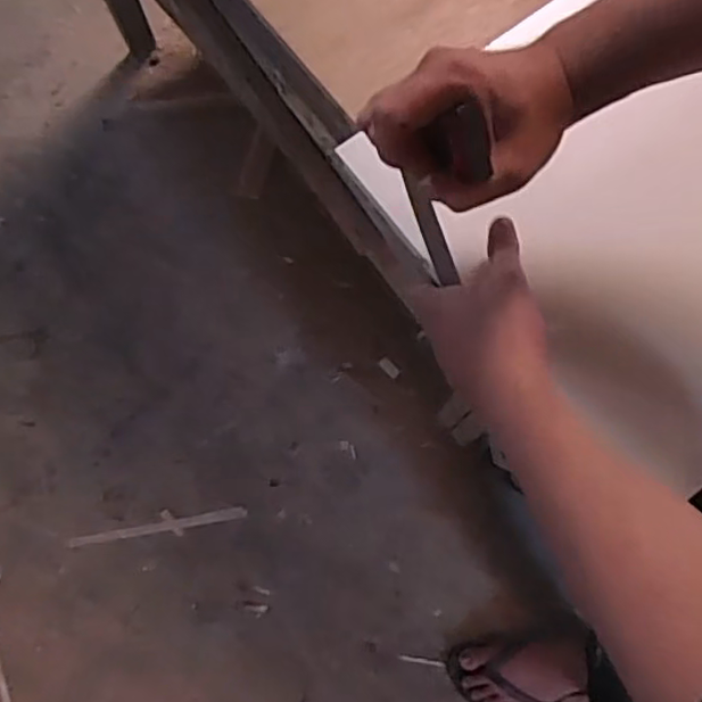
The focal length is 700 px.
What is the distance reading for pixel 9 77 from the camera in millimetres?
1528

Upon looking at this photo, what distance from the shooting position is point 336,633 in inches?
50.44

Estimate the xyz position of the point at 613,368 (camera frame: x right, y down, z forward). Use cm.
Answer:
(19.7, 1.3, 52.4)

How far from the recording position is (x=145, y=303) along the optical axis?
55.36 inches

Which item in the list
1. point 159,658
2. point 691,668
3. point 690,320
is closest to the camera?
point 691,668

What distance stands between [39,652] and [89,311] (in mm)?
649

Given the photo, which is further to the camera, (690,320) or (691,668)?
(690,320)

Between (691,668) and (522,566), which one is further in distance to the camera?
(522,566)

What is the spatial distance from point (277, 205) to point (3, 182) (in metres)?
0.58

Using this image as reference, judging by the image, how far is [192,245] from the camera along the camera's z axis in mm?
1430

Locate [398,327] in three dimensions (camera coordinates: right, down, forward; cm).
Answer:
(9.5, -4.7, 139.1)

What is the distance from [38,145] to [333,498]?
97.3cm

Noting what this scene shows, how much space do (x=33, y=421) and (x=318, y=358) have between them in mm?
573

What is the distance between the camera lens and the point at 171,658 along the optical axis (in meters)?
1.26

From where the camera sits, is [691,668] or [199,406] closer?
[691,668]

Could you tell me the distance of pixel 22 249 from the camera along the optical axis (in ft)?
4.68

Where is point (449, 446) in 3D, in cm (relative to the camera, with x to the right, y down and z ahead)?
(19.4, 18.7, 136.4)

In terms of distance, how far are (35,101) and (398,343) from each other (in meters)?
0.95

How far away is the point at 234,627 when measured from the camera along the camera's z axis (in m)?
1.27

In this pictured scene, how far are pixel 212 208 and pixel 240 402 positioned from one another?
1.342ft

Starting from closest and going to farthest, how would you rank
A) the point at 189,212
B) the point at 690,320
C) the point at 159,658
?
the point at 690,320
the point at 159,658
the point at 189,212

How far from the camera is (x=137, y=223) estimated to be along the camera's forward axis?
1.45 meters

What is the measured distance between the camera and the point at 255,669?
4.131ft
